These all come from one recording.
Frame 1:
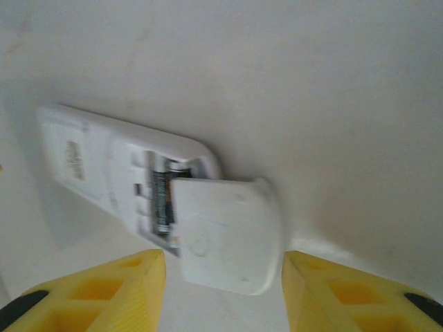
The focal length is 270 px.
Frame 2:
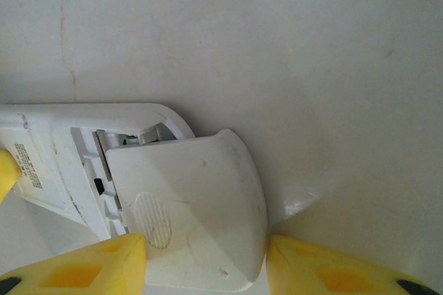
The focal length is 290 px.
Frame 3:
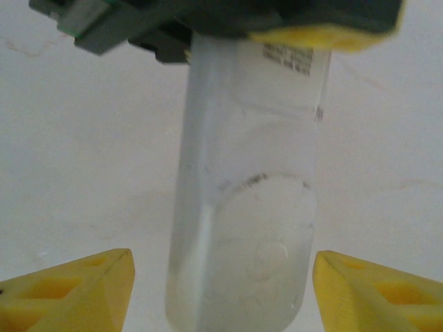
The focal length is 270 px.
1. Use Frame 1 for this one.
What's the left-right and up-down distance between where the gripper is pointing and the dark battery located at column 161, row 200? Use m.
About 0.029 m left and 0.002 m up.
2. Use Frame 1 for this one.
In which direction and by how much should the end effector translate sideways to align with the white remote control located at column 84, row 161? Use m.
For the white remote control located at column 84, row 161: 0.080 m left.
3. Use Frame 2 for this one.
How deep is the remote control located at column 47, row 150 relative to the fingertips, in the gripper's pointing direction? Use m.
0.035 m more.
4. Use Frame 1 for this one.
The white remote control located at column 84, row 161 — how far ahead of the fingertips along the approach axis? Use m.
0.070 m or so.
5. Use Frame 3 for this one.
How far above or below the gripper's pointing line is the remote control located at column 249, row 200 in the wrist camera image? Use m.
Go 0.025 m up.
